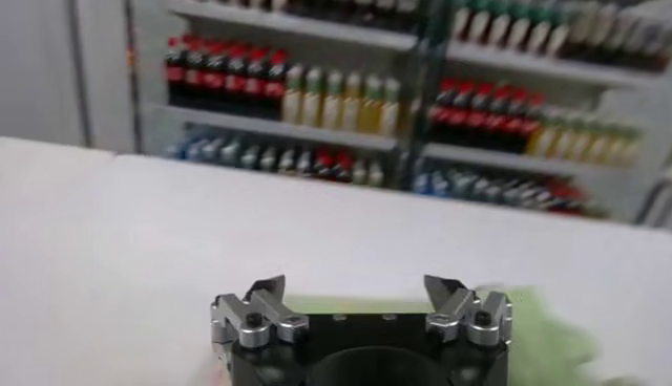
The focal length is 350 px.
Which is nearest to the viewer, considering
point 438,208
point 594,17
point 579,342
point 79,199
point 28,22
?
point 579,342

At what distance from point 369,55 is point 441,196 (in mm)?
679

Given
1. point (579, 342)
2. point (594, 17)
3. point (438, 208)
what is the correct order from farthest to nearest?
point (594, 17)
point (438, 208)
point (579, 342)

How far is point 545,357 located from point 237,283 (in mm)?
309

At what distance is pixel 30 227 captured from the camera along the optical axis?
39.3 centimetres

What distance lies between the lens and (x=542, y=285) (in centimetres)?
43.6

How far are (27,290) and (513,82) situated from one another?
1.760 m

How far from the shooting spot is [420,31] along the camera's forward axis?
3.828 ft

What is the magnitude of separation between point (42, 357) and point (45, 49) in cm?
210.5

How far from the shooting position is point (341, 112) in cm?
128.9

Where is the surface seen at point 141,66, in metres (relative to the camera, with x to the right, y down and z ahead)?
(-0.690, -0.466, 1.215)

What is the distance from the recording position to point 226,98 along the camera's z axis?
126.6 cm

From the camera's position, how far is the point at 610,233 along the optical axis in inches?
24.20

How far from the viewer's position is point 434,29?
109.3 cm

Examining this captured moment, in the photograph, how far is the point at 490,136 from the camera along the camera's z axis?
1354mm

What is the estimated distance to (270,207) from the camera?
0.516 m

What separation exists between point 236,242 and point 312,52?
1.256 metres

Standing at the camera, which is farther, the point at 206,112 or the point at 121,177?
the point at 206,112

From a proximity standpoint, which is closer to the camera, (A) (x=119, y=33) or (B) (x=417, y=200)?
(B) (x=417, y=200)

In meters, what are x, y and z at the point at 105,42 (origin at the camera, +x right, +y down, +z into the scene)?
(-1.152, -0.778, 1.711)

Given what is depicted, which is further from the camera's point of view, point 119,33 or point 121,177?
point 119,33

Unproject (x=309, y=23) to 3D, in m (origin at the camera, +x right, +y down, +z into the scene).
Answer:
(-0.091, -0.584, 1.152)

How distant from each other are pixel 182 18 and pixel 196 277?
1.447 metres
